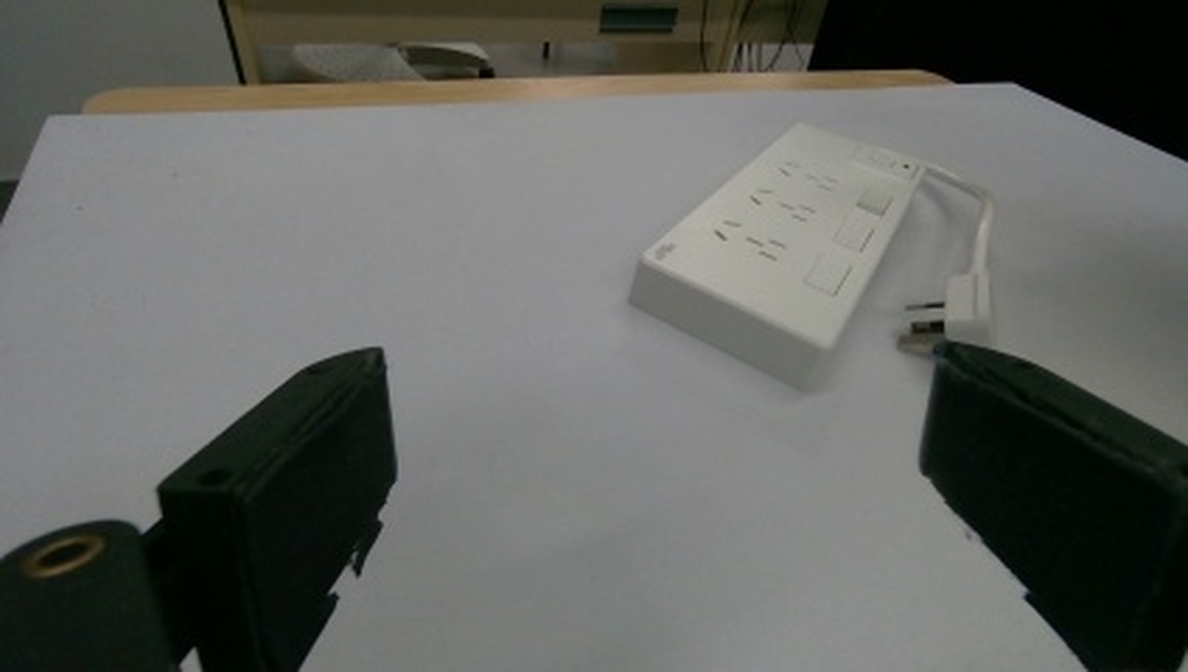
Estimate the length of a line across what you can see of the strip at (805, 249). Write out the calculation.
Real size ≈ 8.4 cm
Edge pixels: (703, 200), (870, 281)
Size in pixels = √((870 − 703)² + (281 − 200)²) = 186 px
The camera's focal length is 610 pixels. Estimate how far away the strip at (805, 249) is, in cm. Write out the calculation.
Distance from the camera = focal length × real size / size in pixels = 610 × 8.4 / 186 = 27.5 cm
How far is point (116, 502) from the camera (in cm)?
17.1
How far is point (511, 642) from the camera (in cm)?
15.7
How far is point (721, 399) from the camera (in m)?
0.232
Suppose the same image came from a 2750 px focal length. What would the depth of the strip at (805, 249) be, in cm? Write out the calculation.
Distance from the camera = focal length × real size / size in pixels = 2750 × 8.4 / 186 = 124.2 cm
